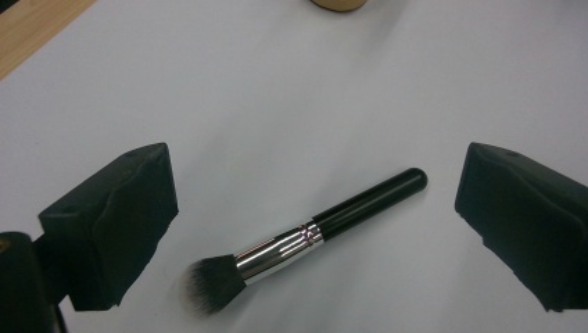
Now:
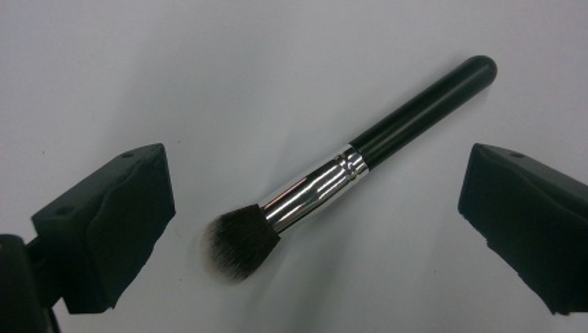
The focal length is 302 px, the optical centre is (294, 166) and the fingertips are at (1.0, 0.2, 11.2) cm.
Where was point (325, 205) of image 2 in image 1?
[286, 263]
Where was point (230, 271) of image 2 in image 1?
[200, 306]
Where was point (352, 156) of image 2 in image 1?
[312, 227]
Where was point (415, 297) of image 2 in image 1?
out of view
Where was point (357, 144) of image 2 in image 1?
[317, 219]
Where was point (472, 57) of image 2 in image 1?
[409, 168]
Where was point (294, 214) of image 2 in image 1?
[260, 266]
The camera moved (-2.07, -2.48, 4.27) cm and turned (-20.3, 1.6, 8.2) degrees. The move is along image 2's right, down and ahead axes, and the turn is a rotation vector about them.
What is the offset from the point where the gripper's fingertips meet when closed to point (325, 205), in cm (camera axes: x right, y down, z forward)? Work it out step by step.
In image 1: (286, 263)
Lens distortion: small
Corrected for the turn = (286, 263) rotated by (20.3, -1.6, -8.2) degrees = (284, 154)
Shift in y = 154 - 205 = -51 px
Pixels from centre = 154 - 166 = -12 px
Depth = (focal length * move down - pixels from centre * move ahead) / shift = (302 * (-2.48) - (-12) * 4.27) / (-51) = (-748.96 - (-51.24)) / (-51) = -697.72 / (-51) = 13.7 cm
Right of the camera = (x - centre x) * depth / focal length = (325 - 294) * 13.7 / 302 = 1.4 cm
Down from the camera = (y - centre y) * depth / focal length = (205 - 166) * 13.7 / 302 = 1.8 cm
From the fingertips = (right, down, depth) - fingertips = (1.4, 1.8, 13.7) - (1.0, 0.2, 11.2) = (0.4, 1.6, 2.5) cm
If I closed now, would that point be between the fingertips? no
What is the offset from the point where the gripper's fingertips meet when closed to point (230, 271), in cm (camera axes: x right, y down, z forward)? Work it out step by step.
In image 1: (200, 306)
Lens distortion: small
Corrected for the turn = (200, 306) rotated by (20.3, -1.6, -8.2) degrees = (212, 202)
Shift in y = 202 - 271 = -69 px
Pixels from centre = 202 - 166 = 36 px
Depth = (focal length * move down - pixels from centre * move ahead) / shift = (302 * (-2.48) - 36 * 4.27) / (-69) = (-748.96 - 153.72) / (-69) = -902.68 / (-69) = 13.1 cm
Right of the camera = (x - centre x) * depth / focal length = (230 - 294) * 13.1 / 302 = -2.8 cm
Down from the camera = (y - centre y) * depth / focal length = (271 - 166) * 13.1 / 302 = 4.6 cm
From the fingertips = (right, down, depth) - fingertips = (-2.8, 4.6, 13.1) - (1.0, 0.2, 11.2) = (-3.8, 4.4, 1.9) cm
If I closed now, would that point be between the fingertips? no
